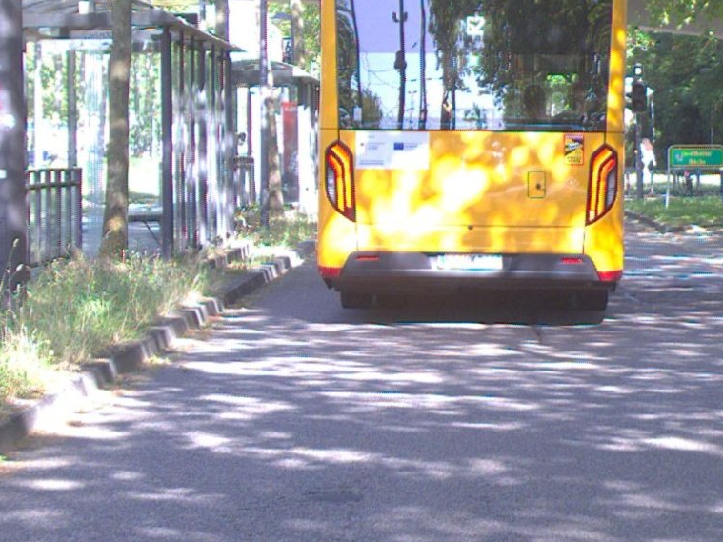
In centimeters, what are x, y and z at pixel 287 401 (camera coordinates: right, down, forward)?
(-42, 73, 1857)

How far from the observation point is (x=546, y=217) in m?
26.1

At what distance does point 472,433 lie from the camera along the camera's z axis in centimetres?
1662

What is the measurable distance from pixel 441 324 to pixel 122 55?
299 inches

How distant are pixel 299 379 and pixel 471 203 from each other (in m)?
6.29

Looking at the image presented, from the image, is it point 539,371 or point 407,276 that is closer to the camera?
point 539,371

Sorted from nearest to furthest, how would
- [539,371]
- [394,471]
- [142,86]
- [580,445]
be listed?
[394,471], [580,445], [539,371], [142,86]

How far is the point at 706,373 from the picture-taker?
20.5m

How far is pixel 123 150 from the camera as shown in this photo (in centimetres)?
3232

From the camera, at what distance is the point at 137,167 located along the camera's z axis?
2985 cm

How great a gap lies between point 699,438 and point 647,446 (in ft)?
1.29

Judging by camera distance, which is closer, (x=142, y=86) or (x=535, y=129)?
(x=535, y=129)

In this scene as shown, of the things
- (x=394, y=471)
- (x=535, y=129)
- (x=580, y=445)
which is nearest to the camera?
(x=394, y=471)

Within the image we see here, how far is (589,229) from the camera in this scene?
26147 mm

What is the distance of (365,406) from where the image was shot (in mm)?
18068

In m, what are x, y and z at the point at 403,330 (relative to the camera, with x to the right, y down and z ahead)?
(0.33, 0.46, 25.39)

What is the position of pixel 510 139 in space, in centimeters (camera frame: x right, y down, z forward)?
(119, -105, 2612)

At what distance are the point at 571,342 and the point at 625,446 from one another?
7958 millimetres

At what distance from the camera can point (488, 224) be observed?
86.0ft

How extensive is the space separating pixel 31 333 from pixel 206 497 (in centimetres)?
580

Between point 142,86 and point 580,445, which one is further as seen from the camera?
point 142,86

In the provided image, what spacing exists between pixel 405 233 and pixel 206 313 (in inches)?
84.9

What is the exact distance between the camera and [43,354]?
1805 centimetres
